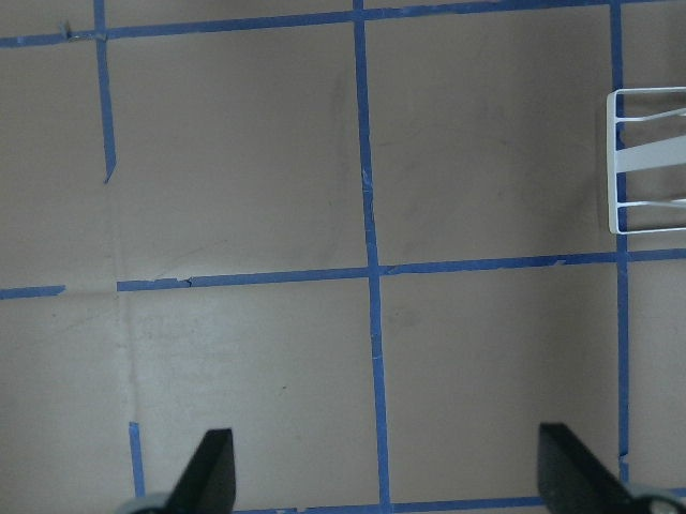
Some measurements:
Relative to the camera, point (575, 306) sits at a depth of 481 millimeters.
Looking through the camera, point (307, 230) is about 477 millimeters away.
Going straight from point (445, 312) to point (575, 306) covers 125 millimeters.
Along the camera's viewing axis, point (377, 132) is 466 millimeters out.
Measured point to point, point (307, 230) and point (377, 132) are 114 millimeters apart.
From the lens, point (445, 312) is about 483 millimeters away.
